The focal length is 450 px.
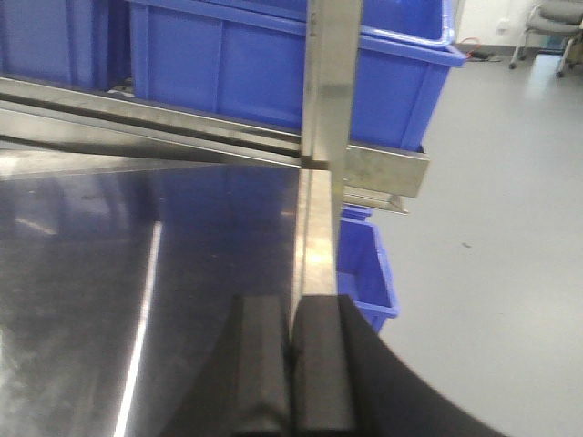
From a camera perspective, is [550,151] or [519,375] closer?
[519,375]

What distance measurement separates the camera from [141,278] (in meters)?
0.391

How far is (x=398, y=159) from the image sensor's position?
65.3cm

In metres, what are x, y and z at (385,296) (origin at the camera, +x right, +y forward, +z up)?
(0.215, 1.020, -0.211)

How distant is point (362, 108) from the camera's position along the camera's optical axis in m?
0.651

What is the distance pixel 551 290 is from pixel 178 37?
1.454m

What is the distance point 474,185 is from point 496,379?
115.8cm

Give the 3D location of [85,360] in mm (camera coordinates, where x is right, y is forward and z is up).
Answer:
(-141, 312, -109)

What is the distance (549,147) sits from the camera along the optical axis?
8.532 ft

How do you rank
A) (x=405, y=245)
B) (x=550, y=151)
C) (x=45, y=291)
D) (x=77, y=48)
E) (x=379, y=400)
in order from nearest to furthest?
(x=379, y=400), (x=45, y=291), (x=77, y=48), (x=405, y=245), (x=550, y=151)

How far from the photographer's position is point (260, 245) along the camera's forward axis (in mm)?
444

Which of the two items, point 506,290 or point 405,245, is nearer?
point 506,290

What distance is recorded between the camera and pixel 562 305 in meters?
1.454

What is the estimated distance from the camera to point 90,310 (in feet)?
1.161

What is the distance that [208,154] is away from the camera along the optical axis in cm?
62.9

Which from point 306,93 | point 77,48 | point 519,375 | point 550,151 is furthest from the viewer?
point 550,151

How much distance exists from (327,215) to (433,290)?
1111 millimetres

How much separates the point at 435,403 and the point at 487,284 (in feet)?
5.274

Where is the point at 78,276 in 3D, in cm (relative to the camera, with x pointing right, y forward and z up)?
(-18.2, 38.9, -6.3)

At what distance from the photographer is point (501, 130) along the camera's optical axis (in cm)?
280.9

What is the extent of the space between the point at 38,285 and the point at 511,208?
1989 mm

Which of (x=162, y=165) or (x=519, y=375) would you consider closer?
(x=162, y=165)

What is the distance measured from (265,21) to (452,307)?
1.141 m
